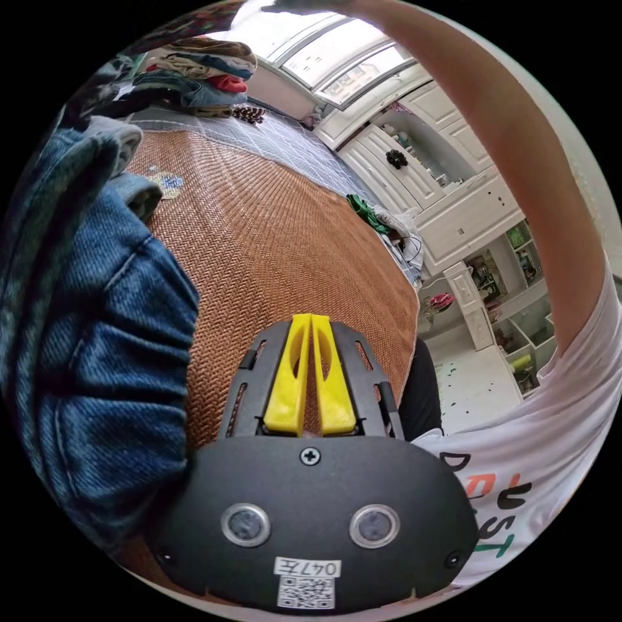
[INFO] the woven brown mat @ (272,233) depth estimate: 0.350 meters
[INFO] the surface at (199,265) depth estimate: 0.206 meters
[INFO] the green garment @ (366,214) depth estimate: 1.140 meters
[INFO] the surface at (165,302) depth estimate: 0.083 meters
[INFO] the surface at (459,270) depth estimate: 1.712 meters
[INFO] the surface at (204,413) depth estimate: 0.136 meters
[INFO] the surface at (204,413) distance from the woven brown mat @ (272,233): 0.337 meters
[INFO] camera depth of the surface at (451,247): 1.709 meters
